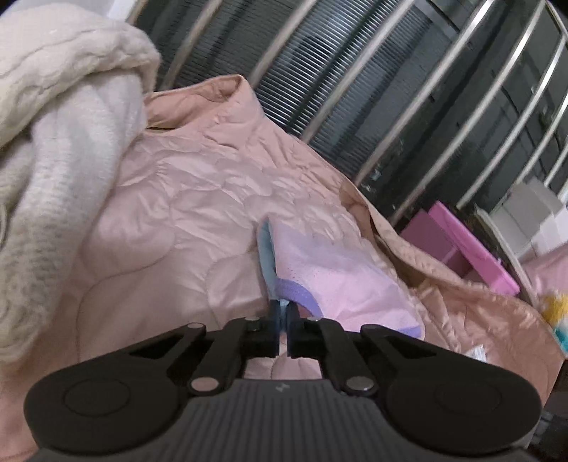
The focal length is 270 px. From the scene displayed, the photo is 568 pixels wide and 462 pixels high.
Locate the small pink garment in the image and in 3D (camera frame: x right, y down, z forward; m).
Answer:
(337, 281), at (0.041, 0.030, 0.200)

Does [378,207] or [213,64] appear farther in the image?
[378,207]

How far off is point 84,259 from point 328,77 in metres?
0.48

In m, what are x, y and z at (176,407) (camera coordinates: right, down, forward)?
(-0.024, 0.037, 0.048)

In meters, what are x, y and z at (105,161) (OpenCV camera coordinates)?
(-0.107, -0.048, 0.128)

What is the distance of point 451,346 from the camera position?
260 mm

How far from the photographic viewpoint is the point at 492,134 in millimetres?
442

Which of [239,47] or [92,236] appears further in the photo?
[239,47]

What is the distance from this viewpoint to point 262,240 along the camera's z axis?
0.796ft

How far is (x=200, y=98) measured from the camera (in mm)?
337

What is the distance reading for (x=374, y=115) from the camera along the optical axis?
1.563 feet

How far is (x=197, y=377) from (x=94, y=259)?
11.4 centimetres

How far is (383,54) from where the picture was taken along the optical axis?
394 millimetres

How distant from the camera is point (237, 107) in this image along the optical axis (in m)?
0.36

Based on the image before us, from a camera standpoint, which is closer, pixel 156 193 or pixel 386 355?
pixel 386 355

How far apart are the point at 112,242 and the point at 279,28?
40.8 cm

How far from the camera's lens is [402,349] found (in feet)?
0.25

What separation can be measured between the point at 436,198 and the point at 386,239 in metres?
0.25
